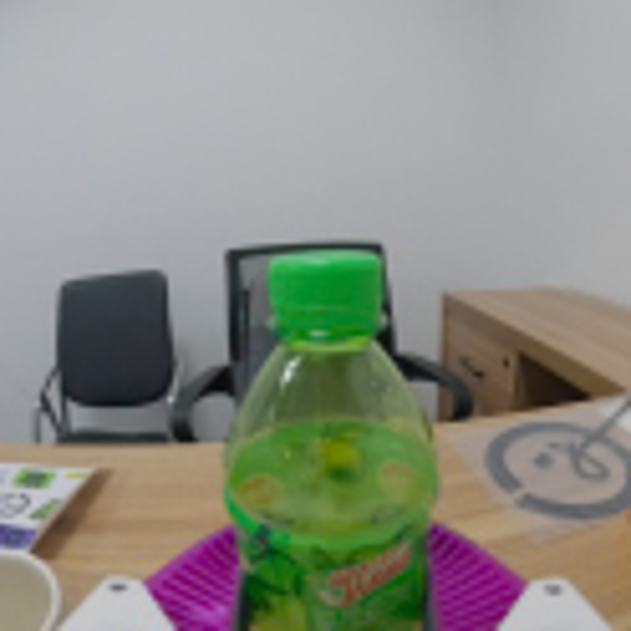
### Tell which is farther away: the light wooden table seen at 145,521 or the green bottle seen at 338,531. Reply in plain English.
Comparing the light wooden table seen at 145,521 with the green bottle seen at 338,531, the object at greater depth is the light wooden table.

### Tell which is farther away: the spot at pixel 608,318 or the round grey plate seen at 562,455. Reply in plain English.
Comparing the spot at pixel 608,318 with the round grey plate seen at 562,455, the object at greater depth is the spot at pixel 608,318.

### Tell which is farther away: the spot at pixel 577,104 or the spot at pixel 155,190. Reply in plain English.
Comparing the spot at pixel 577,104 with the spot at pixel 155,190, the object at greater depth is the spot at pixel 155,190.

